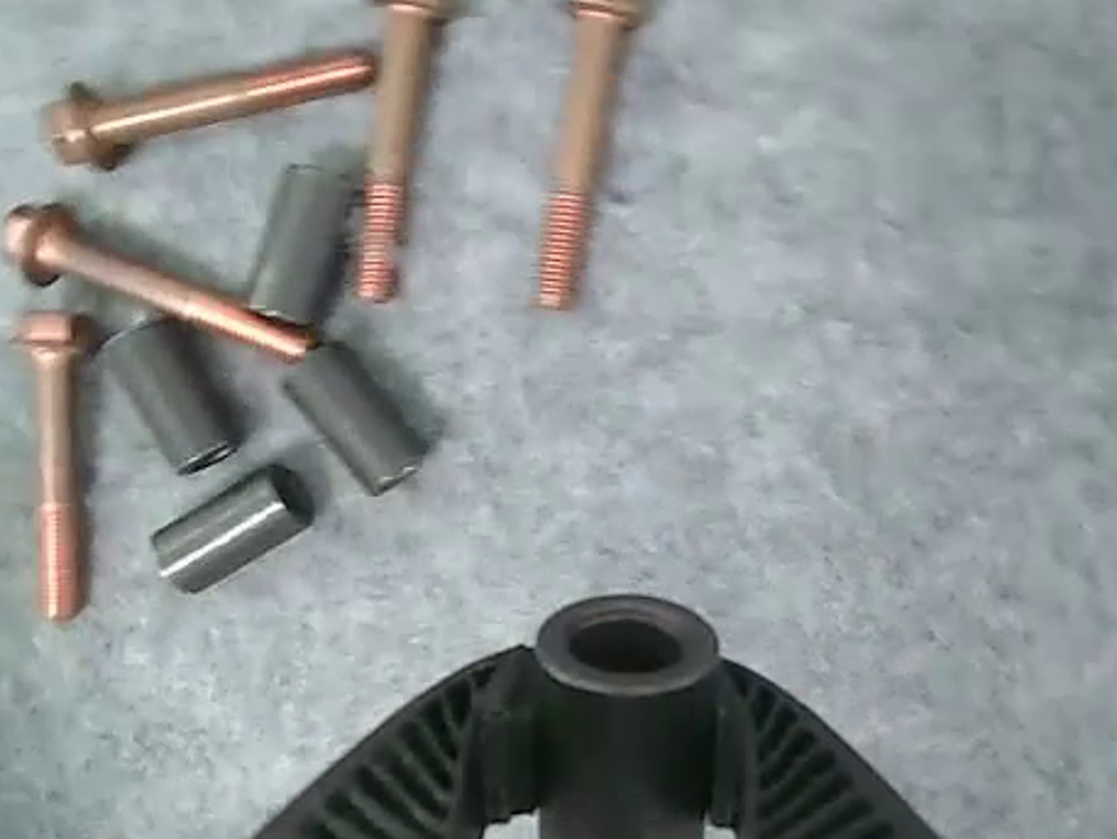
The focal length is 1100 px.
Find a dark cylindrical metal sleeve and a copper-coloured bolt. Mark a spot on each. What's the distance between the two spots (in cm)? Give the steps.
Dark cylindrical metal sleeve: pixel (262, 507), depth ≈ 26.0 cm
Copper-coloured bolt: pixel (47, 243), depth ≈ 26.0 cm
Gap across the image ≈ 8.0 cm
Depth gap = 26.0 - 26.0 = 0.0 cm
Distance = sqrt(gap across the image^2 + depth gap^2) = sqrt(8.0^2 + 0.0^2) = 8.0 cm
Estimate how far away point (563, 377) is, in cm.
26.8
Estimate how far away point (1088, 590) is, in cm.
26.5
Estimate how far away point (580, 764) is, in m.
0.121
